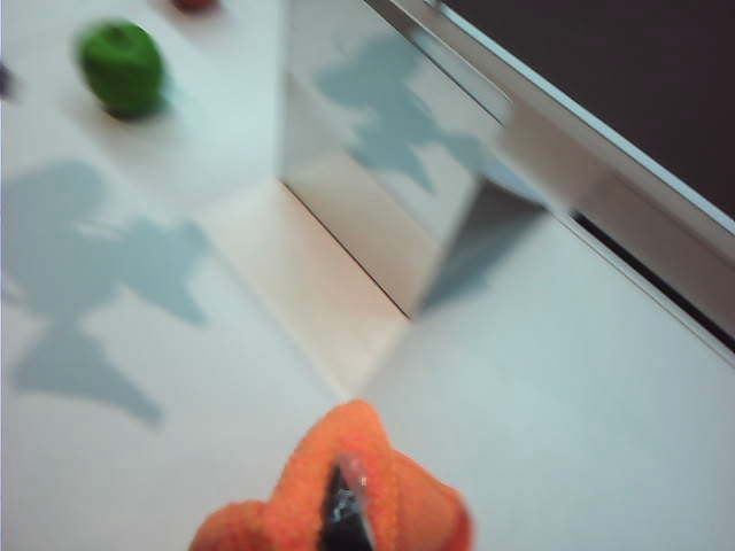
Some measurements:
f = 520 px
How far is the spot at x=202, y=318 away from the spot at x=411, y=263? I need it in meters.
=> 0.18 m.
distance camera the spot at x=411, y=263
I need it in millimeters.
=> 429 mm.
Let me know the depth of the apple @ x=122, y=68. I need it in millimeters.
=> 486 mm.
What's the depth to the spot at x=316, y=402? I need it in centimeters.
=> 42 cm.
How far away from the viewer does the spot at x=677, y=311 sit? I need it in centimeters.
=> 52 cm.
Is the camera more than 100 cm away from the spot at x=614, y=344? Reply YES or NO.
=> NO.
